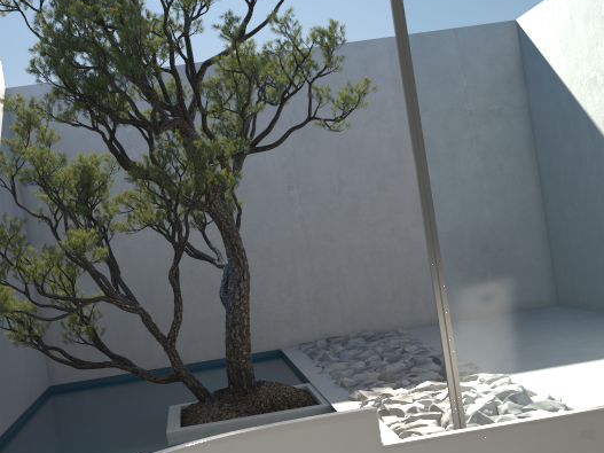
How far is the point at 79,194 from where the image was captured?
22.4 feet

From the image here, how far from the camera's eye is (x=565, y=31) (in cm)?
373

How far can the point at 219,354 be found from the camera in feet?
30.8

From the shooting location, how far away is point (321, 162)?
9.54 m

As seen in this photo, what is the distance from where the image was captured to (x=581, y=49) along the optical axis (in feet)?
12.2

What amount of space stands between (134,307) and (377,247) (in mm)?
3713

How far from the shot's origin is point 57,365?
923 cm

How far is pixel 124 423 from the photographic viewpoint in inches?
269

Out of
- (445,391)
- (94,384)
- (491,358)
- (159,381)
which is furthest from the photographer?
(94,384)

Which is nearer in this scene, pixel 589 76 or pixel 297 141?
pixel 589 76

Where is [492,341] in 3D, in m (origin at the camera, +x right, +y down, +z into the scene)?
(0.69, 0.41, 3.67)

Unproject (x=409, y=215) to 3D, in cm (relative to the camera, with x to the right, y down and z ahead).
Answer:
(102, -11, 963)

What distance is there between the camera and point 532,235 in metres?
3.70

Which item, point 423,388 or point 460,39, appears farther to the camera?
point 423,388

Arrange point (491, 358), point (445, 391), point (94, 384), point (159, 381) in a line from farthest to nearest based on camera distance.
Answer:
point (94, 384), point (159, 381), point (445, 391), point (491, 358)

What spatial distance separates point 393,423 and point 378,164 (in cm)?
460

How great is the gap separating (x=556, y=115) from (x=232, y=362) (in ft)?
10.8

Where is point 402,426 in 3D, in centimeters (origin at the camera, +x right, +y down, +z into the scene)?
(51, 100, 509)

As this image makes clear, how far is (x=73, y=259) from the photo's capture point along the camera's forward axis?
20.9 feet

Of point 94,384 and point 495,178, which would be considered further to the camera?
point 94,384

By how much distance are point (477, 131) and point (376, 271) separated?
5942 mm

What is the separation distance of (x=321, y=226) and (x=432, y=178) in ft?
19.3

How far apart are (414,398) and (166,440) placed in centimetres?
149
